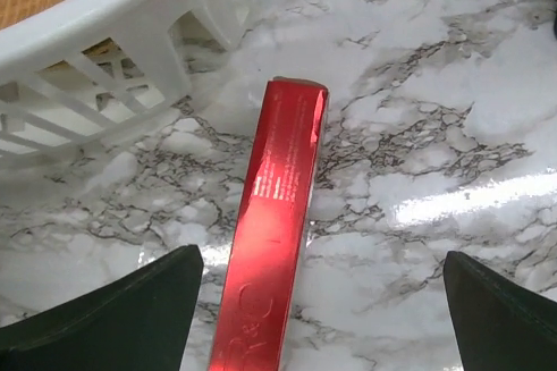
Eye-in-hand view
A hand reaching in from which edge of the photo is more likely to knock the white basket at pixel column 132, row 0, right or left?
left
Which side of the white basket at pixel column 132, row 0 would you tap to send it away from the middle of the picture, left or right?
right
